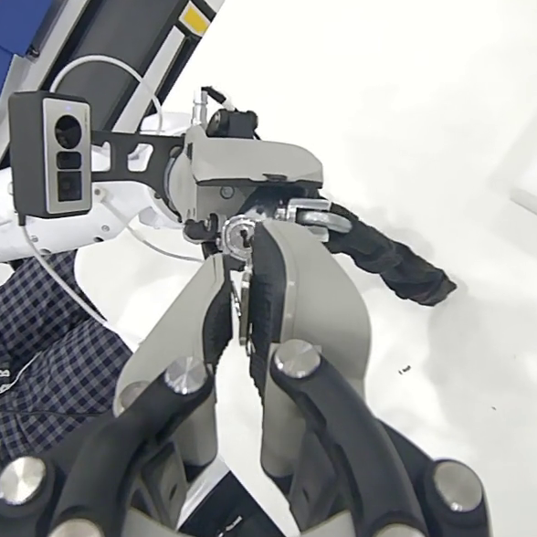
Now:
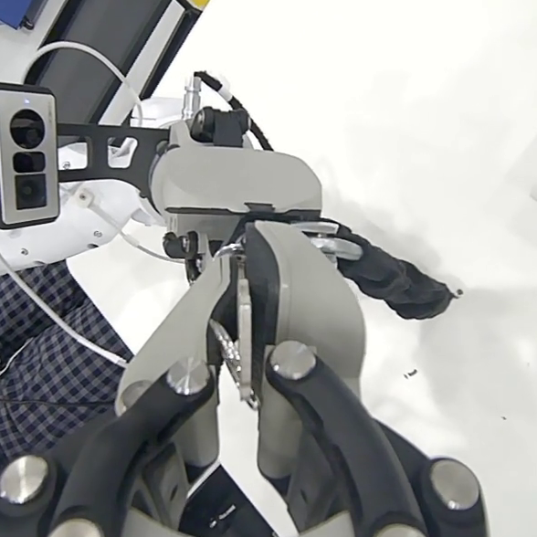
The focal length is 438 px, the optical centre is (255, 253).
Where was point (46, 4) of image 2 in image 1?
[51, 33]
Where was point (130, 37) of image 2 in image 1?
[133, 63]
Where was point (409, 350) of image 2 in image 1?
[403, 347]
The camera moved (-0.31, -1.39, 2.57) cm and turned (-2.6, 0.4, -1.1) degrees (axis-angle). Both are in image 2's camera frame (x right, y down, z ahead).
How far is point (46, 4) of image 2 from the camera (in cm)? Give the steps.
Match in image 1: (51, 33)
Lens distortion: too large to triangulate
Depth by eye ≈ 200.8 cm
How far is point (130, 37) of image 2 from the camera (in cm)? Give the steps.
Match in image 1: (133, 63)
Lens distortion: small
Corrected for the turn = (133, 63) rotated by (2.6, -0.4, 1.1) degrees = (131, 36)
Shift in x = 131 − 130 = 1 px, too small to triangulate
Depth by eye ≈ 100.7 cm
